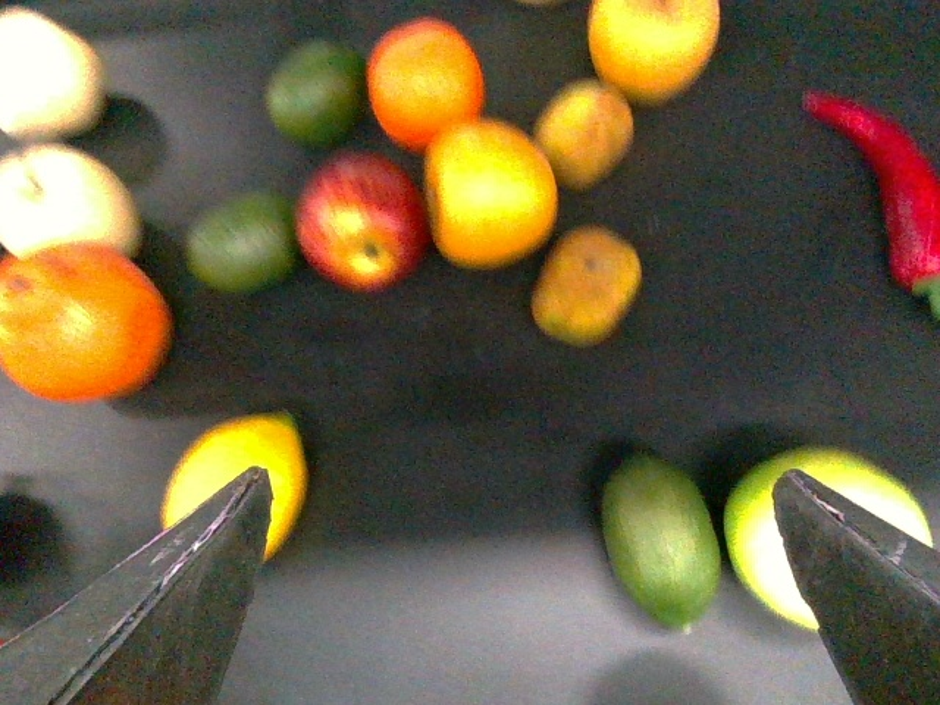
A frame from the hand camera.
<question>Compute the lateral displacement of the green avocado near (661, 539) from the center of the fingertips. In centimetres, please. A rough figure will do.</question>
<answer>right 7</answer>
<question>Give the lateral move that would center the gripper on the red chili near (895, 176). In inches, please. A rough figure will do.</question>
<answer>right 9</answer>
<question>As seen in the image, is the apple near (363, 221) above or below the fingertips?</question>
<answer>above</answer>
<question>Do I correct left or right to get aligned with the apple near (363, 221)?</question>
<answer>left</answer>
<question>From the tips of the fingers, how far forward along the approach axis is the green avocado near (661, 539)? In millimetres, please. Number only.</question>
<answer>105</answer>
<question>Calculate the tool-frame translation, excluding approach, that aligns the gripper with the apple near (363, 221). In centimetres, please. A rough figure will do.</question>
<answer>left 6, down 2</answer>
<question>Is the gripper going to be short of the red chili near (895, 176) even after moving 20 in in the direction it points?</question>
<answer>no</answer>
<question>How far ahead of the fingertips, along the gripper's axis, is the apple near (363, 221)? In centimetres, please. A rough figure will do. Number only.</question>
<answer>23</answer>
